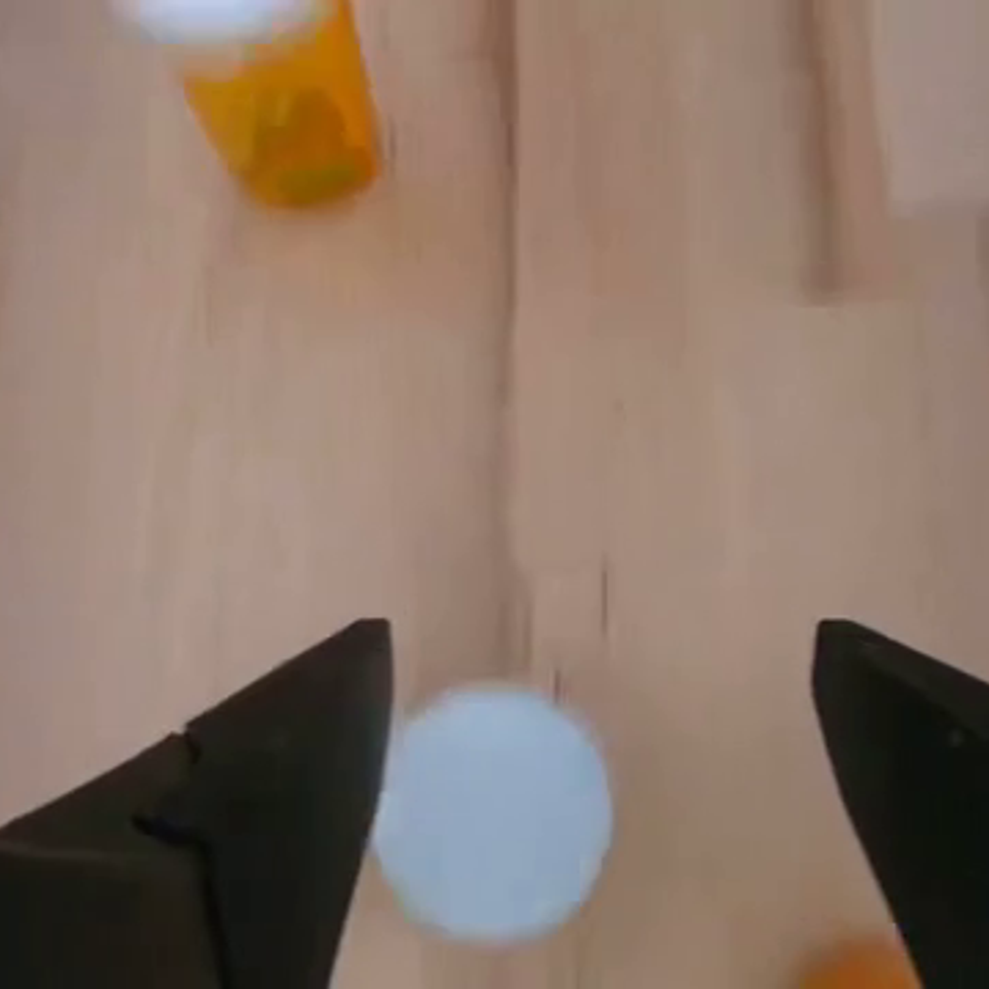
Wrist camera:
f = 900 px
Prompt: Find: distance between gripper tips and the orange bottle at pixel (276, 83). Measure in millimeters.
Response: Something like 137 mm.

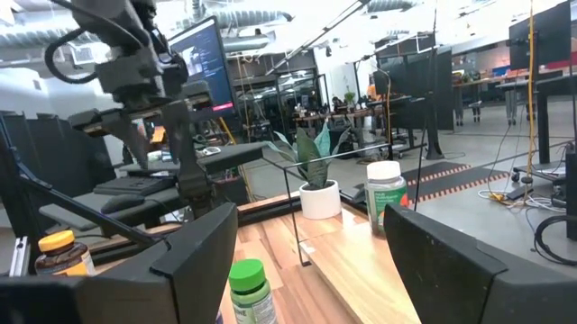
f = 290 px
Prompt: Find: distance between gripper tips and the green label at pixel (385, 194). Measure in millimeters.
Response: Something like 364 mm.

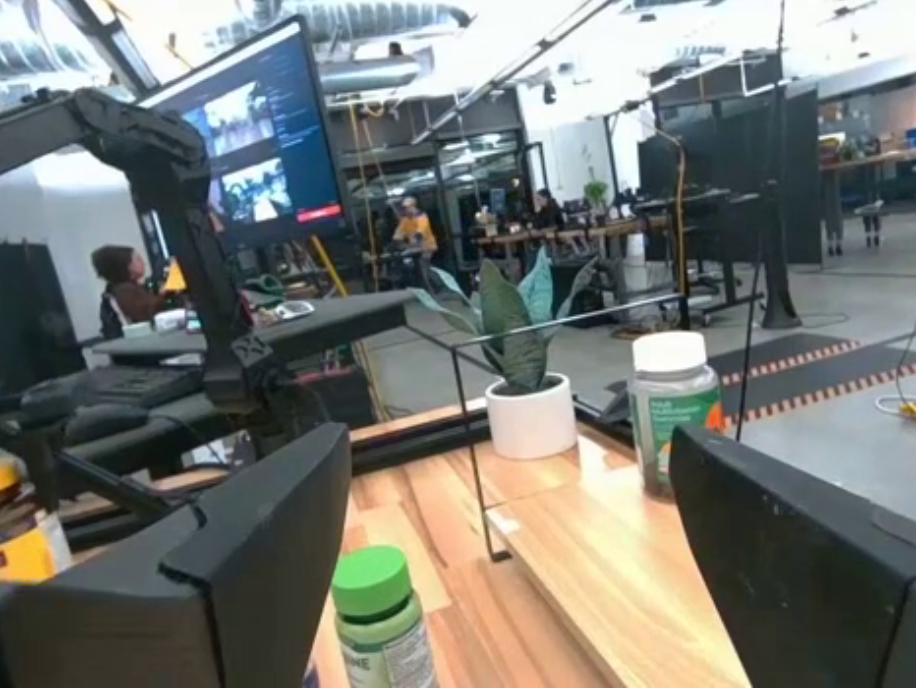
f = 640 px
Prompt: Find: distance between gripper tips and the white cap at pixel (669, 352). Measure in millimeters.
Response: Something like 364 mm.

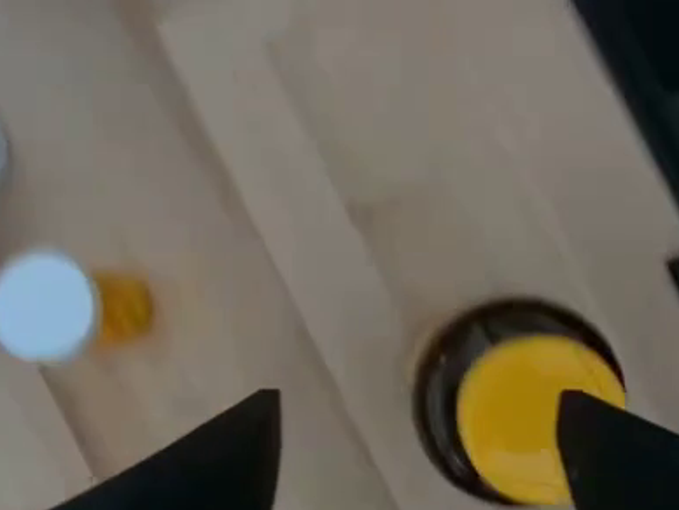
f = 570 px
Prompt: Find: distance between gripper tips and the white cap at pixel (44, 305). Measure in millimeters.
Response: Something like 194 mm.

